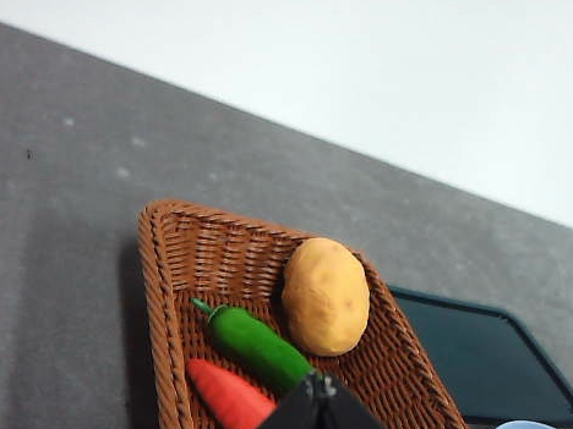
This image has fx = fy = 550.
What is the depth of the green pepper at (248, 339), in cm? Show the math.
Real size ≈ 3.0 cm
Edge pixels: (234, 359), (261, 322)
Size in the image = sqrt((261 - 234)^2 + (359 - 322)^2) = 46 px
Depth = focal length * real size / size in the image = 550 * 3.0 / 46 = 35.9 cm
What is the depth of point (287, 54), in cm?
74.0
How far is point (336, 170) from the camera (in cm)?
77.1
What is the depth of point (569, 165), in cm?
103.1
